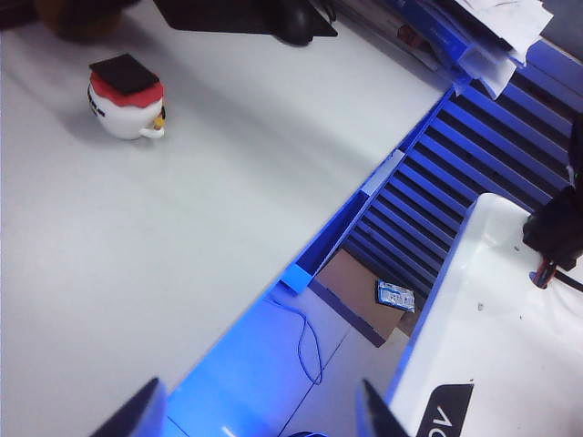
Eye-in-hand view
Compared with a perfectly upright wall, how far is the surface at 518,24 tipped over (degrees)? ~71 degrees
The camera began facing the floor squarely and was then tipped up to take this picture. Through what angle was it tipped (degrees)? ~44 degrees
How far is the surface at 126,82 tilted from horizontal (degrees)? ~2 degrees
